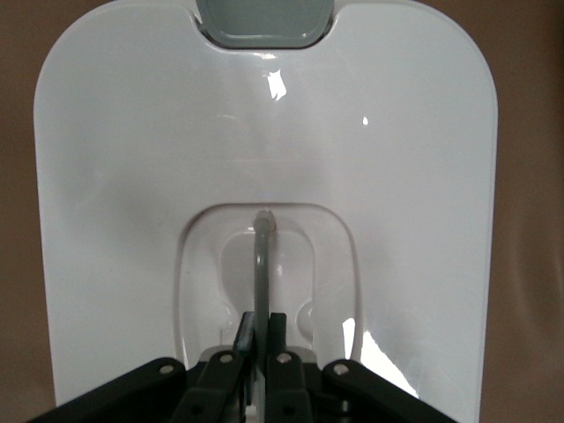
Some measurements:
Where along the depth axis is the spot at pixel x=441, y=159, counting from the camera? Reply in plain English.
=> Roughly 6.7 inches.
Range to the spot at pixel x=270, y=256? Reply in plain English.
=> It's about 6.9 inches away.
How far into the scene is the spot at pixel x=226, y=130, counting from the camera? Reply in plain English.
=> Approximately 6.6 inches.
From the spot at pixel x=372, y=55, how far is the spot at pixel x=449, y=335? Reply in plain English.
=> Around 5.8 inches, point to point.
how about the spot at pixel x=374, y=26, is it farther than 4 inches from the camera
=> Yep
What's the camera's distance to the spot at pixel x=449, y=335? Reply in plain English.
=> The camera is 7.1 inches from the spot at pixel x=449, y=335.
Measure the spot at pixel x=226, y=130 to the spot at pixel x=441, y=159, straight line. Reply in plain English.
=> The distance is about 4.2 inches.
Please compute the straight-line distance between the spot at pixel x=394, y=241 and the spot at pixel x=374, y=26. Reply in plain English.
=> They're about 4.2 inches apart.
